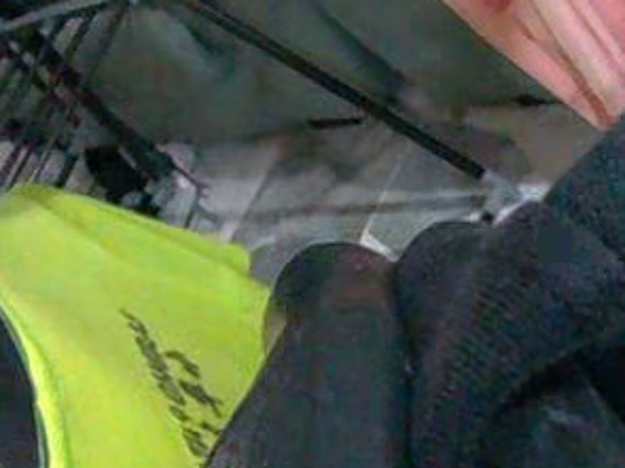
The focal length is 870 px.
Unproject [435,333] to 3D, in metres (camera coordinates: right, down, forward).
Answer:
(0.010, 0.008, 0.068)

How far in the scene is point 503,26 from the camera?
60.1 cm

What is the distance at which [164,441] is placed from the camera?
314 millimetres

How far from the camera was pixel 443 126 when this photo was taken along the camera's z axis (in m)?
1.168

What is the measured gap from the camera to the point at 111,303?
1.233 feet

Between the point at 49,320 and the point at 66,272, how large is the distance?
0.170 ft

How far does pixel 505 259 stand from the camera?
67 millimetres

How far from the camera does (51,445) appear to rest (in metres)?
0.269

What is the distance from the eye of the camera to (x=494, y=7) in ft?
1.925

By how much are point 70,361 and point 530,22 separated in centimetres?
41.7

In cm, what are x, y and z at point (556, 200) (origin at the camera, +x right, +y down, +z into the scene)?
(1.9, -0.3, 6.8)

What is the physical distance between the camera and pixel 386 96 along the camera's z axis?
3.828 feet

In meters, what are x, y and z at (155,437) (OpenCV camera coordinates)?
(-0.057, 0.074, 0.312)

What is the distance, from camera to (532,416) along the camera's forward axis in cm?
6.3

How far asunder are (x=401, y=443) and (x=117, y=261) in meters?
0.370
